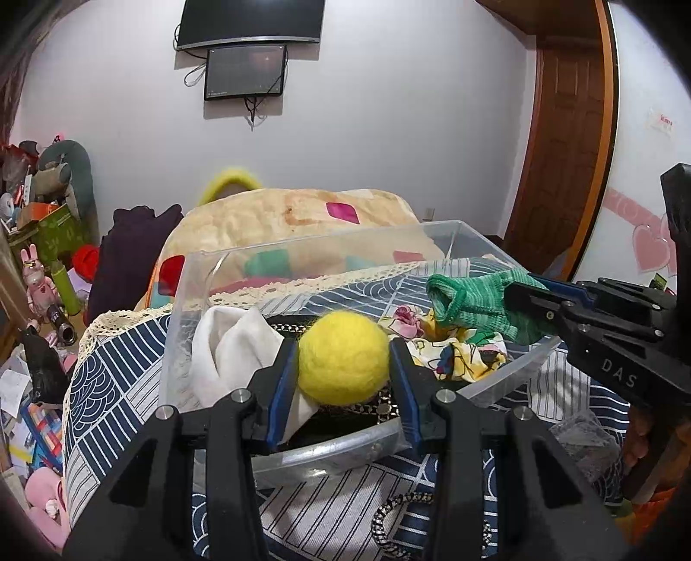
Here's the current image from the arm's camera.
(1) Which of the two, the floral cloth near (458, 352) or pixel (185, 184), is further from the camera?
Solution: pixel (185, 184)
(2) Depth to the white cloth near (225, 345), please.
Solution: 0.115m
(3) Give me the range from the camera to pixel (160, 294).
Solution: 0.446m
(4) I'd like to know the distance between the floral cloth near (458, 352) and the white cloth near (225, 345).
Solution: 0.117m
(5) Going by depth from the camera, is the yellow felt ball near (344, 358) the nearer one relative to pixel (450, 185)?
Solution: yes
